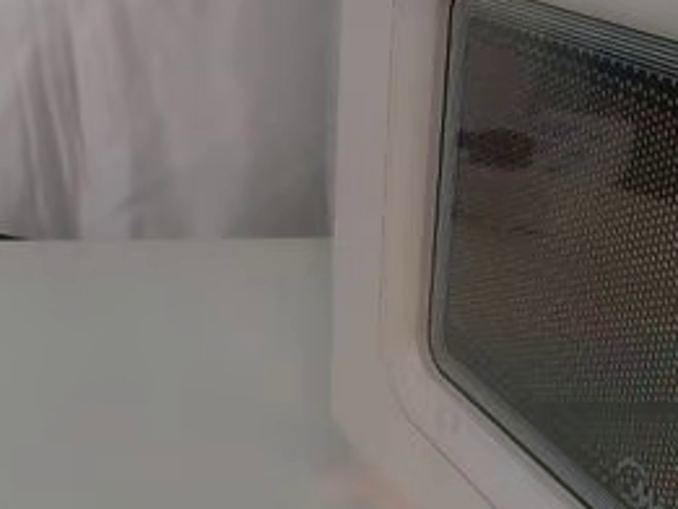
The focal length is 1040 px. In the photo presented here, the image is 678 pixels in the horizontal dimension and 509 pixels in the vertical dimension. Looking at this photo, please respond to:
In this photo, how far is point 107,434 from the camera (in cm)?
42.5

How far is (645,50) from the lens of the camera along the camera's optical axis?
0.748ft

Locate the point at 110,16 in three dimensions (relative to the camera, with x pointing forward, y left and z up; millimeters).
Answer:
(648, 144, 150)

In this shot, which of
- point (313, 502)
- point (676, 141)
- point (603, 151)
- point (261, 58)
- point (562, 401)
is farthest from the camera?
point (261, 58)

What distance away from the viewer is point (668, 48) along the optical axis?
22.1 centimetres

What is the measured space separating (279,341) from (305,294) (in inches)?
2.27

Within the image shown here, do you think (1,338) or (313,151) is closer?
(1,338)

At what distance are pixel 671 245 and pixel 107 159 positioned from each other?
0.508 m

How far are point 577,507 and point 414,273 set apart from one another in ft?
0.324

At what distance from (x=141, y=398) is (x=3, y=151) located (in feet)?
0.944

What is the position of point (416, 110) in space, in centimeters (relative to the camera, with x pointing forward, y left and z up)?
(32.4, -2.5, 4.5)

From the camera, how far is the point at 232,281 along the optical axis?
578 millimetres

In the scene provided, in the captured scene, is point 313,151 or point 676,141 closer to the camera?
point 676,141

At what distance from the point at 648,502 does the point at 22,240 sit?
20.15 inches

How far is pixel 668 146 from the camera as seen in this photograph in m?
0.228

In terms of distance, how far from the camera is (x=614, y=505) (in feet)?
0.855

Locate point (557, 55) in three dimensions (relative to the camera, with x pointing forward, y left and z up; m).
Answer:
(0.259, -0.055, 0.050)

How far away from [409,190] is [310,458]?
130 mm

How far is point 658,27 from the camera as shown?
21.9 cm

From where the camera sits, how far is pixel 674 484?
239 millimetres

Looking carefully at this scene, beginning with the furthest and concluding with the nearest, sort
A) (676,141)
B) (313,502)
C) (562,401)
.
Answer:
1. (313,502)
2. (562,401)
3. (676,141)

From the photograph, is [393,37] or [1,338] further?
[1,338]

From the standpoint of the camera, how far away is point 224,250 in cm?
62.2
